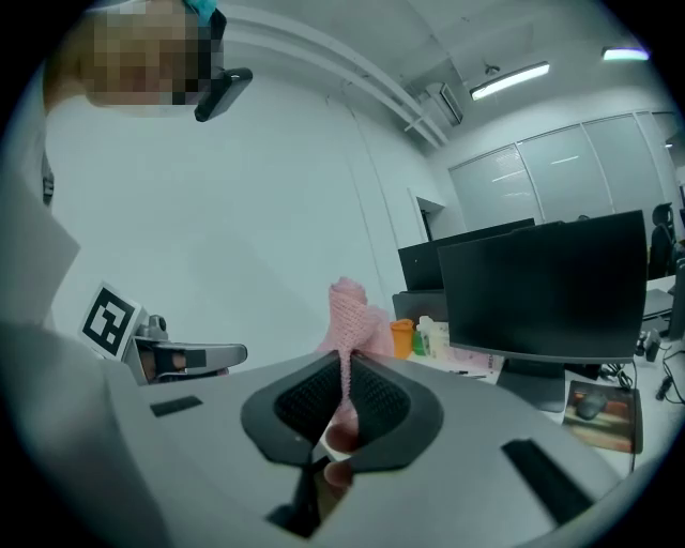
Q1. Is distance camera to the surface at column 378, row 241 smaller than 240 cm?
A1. Yes.

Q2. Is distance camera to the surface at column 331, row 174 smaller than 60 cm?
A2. No.

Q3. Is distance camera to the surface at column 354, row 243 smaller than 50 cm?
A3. No.

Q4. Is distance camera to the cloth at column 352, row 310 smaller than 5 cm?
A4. No.

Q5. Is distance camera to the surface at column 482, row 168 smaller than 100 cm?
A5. No.

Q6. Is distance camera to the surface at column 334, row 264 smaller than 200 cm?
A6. Yes.

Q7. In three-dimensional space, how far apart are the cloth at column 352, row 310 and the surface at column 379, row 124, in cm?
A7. 243.4 cm.

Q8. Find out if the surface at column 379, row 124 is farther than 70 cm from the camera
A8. Yes.

